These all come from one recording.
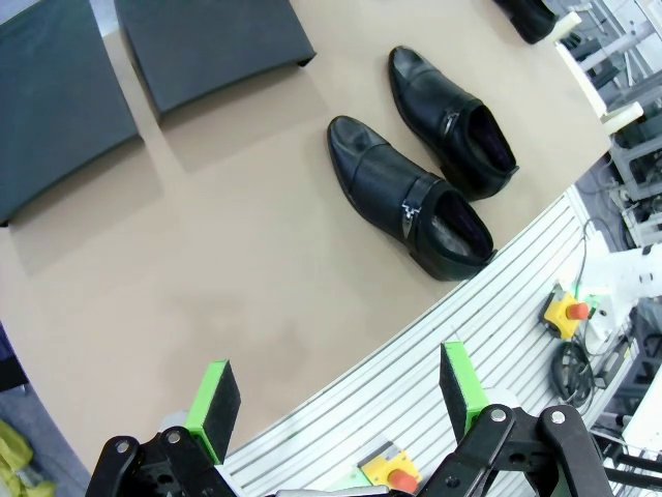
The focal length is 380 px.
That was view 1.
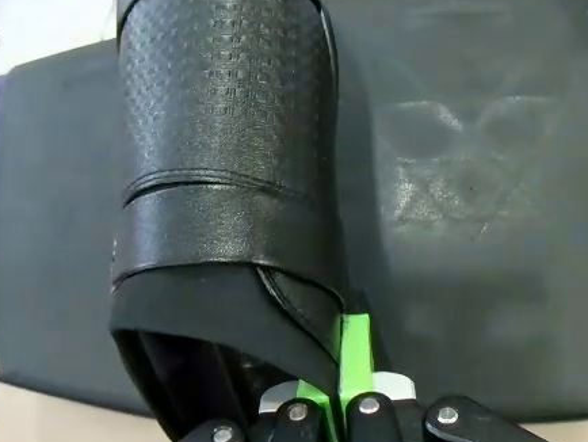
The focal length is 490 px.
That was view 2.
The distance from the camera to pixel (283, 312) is 11.7 cm.
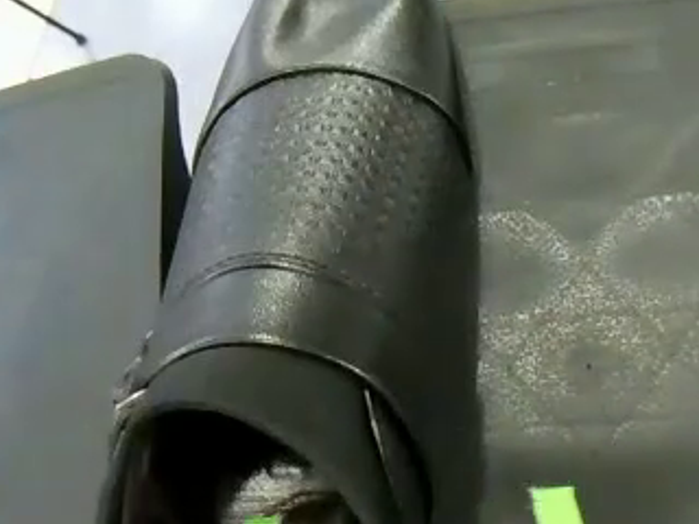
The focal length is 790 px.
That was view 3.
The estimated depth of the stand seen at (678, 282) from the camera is 21.5 cm.
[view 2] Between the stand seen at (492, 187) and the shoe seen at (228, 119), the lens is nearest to the shoe.
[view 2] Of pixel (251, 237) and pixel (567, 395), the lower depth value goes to pixel (251, 237).
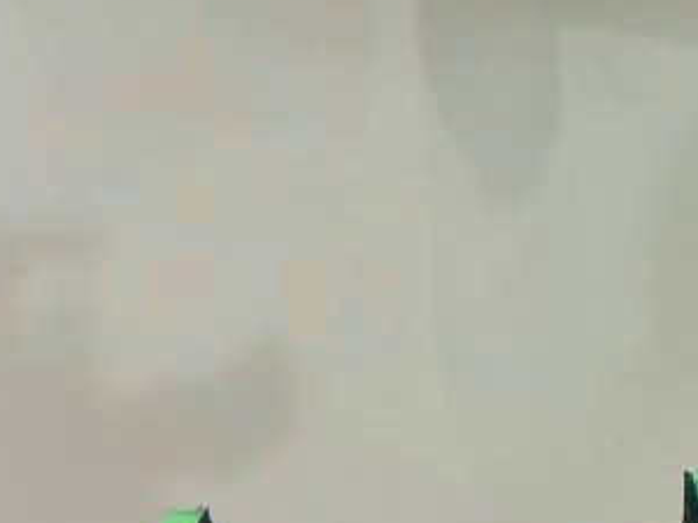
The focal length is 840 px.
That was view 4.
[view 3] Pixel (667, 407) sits 20.9 cm from the camera.
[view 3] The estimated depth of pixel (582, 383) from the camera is 21.8 cm.
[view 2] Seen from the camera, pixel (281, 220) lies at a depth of 12.4 cm.
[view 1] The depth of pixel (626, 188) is 192.7 cm.
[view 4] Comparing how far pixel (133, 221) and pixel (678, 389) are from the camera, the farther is pixel (678, 389).
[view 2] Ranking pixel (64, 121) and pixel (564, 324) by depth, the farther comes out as pixel (64, 121).
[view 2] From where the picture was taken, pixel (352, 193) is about 26.0 cm away.
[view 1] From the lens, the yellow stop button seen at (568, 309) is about 67.1 cm away.
